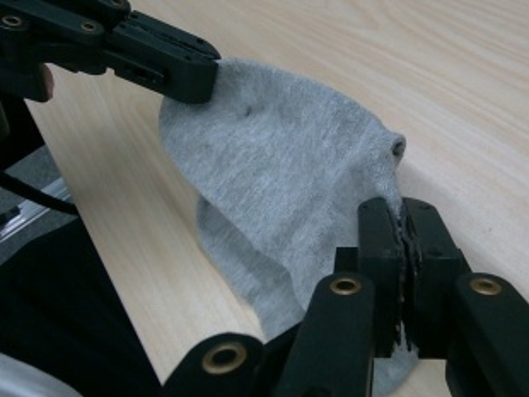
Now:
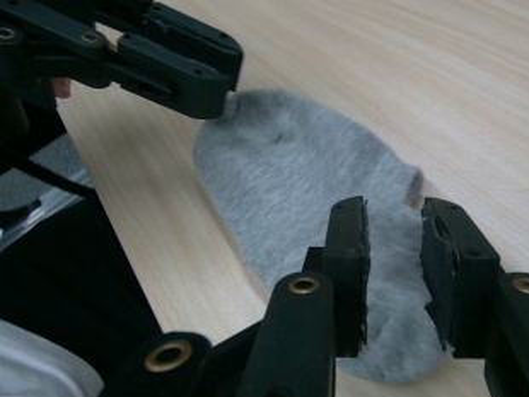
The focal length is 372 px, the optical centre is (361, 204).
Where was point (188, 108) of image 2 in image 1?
moved
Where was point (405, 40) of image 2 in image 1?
[379, 79]
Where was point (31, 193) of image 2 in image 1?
[9, 200]
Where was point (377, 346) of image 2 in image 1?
hidden
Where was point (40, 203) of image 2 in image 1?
[18, 211]
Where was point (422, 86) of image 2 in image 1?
[394, 126]
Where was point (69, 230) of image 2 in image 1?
[55, 256]
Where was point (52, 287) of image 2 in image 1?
[39, 314]
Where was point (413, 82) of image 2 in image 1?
[386, 122]
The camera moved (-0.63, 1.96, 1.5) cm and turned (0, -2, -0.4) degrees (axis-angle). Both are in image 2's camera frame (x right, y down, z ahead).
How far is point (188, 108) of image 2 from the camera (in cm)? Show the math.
Same point in image 1: it moved, so can't triangulate
Depth by eye ~ 15.2 cm
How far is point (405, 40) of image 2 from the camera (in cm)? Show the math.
Same point in image 1: (379, 79)
Lens distortion: small
Corrected for the turn = (379, 79) rotated by (0, 2, 0.4) degrees = (393, 79)
Shift in y = 79 - 40 = 39 px
Pixels from centre = 79 - 204 = -125 px
Depth = (focal length * move down - pixels from centre * move ahead) / shift = (372 * 1.96 - (-125) * 1.5) / 39 = (729.12 - (-187.5)) / 39 = 916.62 / 39 = 23.5 cm
